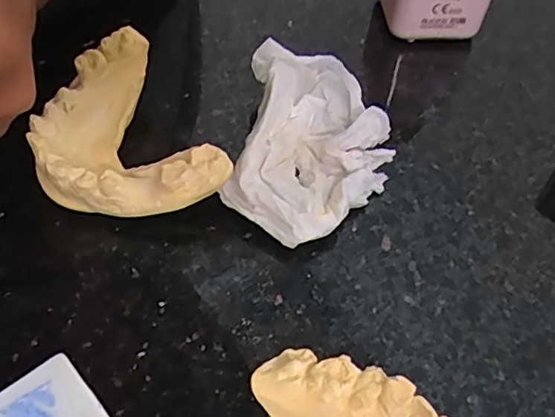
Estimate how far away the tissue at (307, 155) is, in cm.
19.5
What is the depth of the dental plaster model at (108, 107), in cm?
18.3
